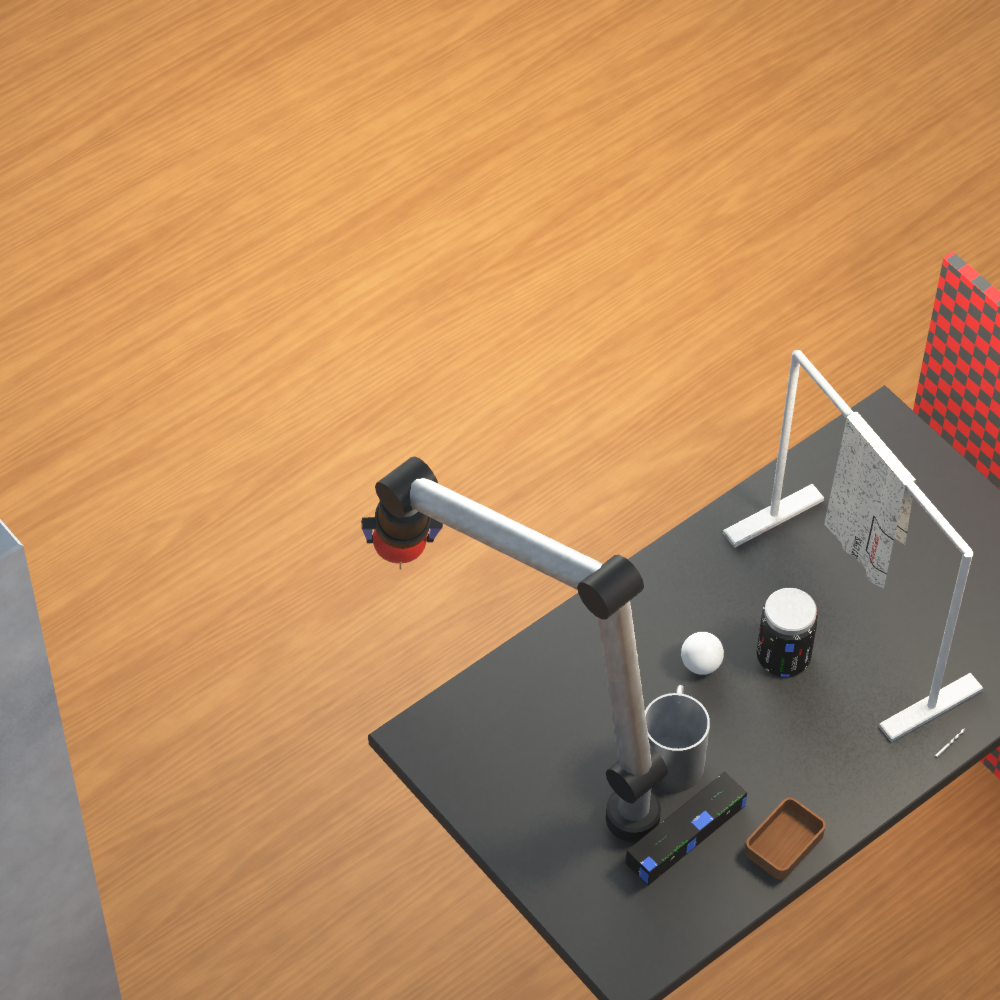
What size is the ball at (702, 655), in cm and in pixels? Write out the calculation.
Physical span ≈ 5.9 cm
Edge pixels: (702, 632), (702, 674)
Span in pixels = 674 - 632 = 42 px
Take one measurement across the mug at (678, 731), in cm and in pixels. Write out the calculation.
Physical span ≈ 13.7 cm
Edge pixels: (674, 693), (686, 789)
Span in pixels = √((686 - 674)² + (789 - 693)²) = 97 px
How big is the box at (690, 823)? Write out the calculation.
Physical span ≈ 19.1 cm
Edge pixels: (634, 870), (738, 785)
Span in pixels = √((738 - 634)² + (870 - 785)²) = 134 px
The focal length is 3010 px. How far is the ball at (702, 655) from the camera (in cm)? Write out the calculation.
Depth = focal length · physical span / span in pixels = 3010 · 5.9 / 42 = 422.8 cm
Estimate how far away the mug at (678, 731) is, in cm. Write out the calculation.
Depth = focal length · physical span / span in pixels = 3010 · 13.7 / 97 = 425.1 cm
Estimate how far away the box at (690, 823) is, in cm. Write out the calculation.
Depth = focal length · physical span / span in pixels = 3010 · 19.1 / 134 = 429.0 cm
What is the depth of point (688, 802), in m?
4.11
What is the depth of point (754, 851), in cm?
408.1
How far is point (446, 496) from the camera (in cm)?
388.0
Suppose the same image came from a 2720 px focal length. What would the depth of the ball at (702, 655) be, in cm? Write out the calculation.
Depth = focal length · physical span / span in pixels = 2720 · 5.9 / 42 = 382.1 cm
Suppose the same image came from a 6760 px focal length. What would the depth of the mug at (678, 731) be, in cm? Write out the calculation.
Depth = focal length · physical span / span in pixels = 6760 · 13.7 / 97 = 954.8 cm
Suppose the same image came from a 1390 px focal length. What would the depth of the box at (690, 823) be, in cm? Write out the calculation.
Depth = focal length · physical span / span in pixels = 1390 · 19.1 / 134 = 198.1 cm
